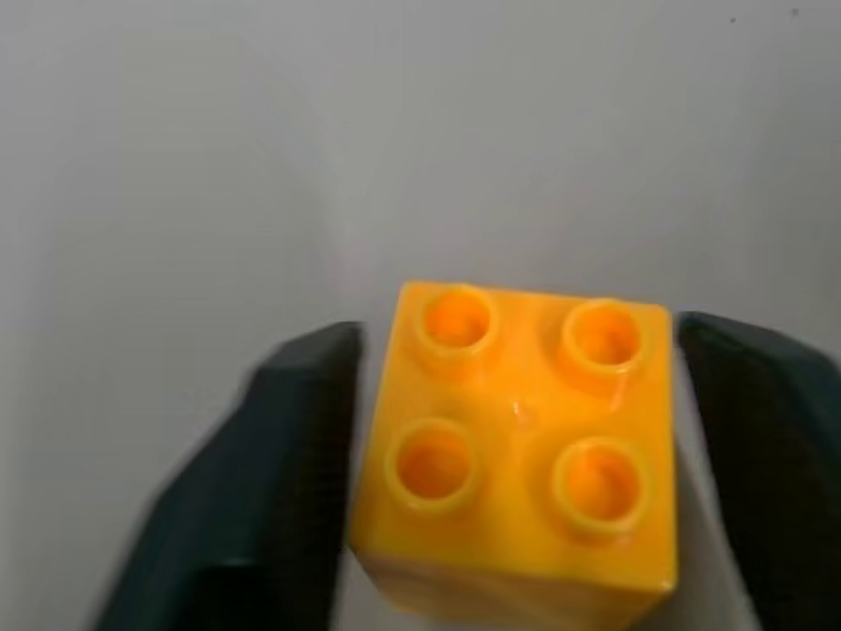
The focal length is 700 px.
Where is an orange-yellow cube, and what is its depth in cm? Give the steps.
Location: (515, 505)
Endpoints: (370, 446), (674, 476)
Apparent size = √((674 − 370)² + (476 − 446)²) = 305 px
Real size ≈ 3.5 cm
Distance = focal length × real size ÷ apparent size = 700 × 3.5 ÷ 305 = 8.0 cm
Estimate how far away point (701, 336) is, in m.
0.096
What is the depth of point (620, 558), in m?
0.074
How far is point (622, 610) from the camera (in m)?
0.082
